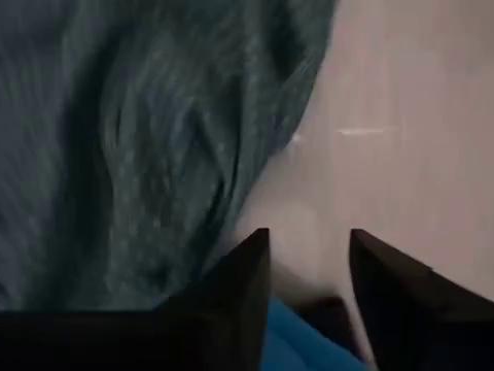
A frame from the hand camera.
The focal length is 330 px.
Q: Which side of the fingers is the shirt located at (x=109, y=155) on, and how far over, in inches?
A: Left by 4.3 inches
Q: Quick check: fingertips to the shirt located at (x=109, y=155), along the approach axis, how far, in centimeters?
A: 8.4 centimeters
